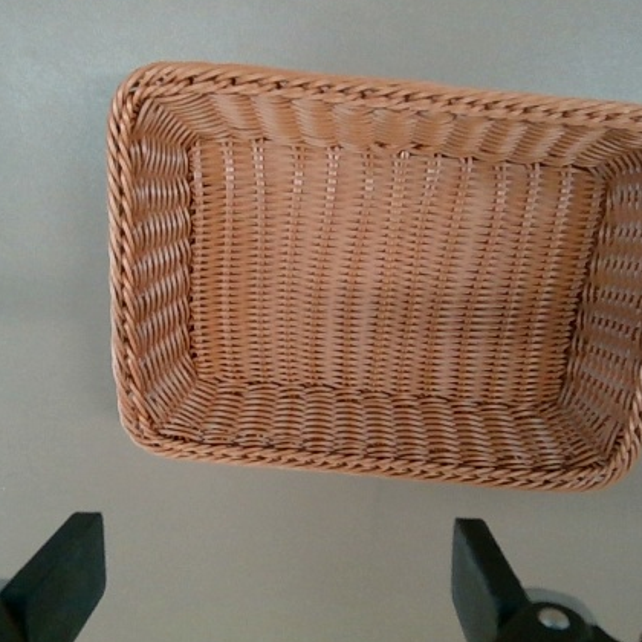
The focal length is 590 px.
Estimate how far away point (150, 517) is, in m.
0.485
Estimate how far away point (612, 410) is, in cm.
39.6
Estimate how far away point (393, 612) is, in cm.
51.1
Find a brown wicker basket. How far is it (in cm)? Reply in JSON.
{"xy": [381, 277], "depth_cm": 41.4}
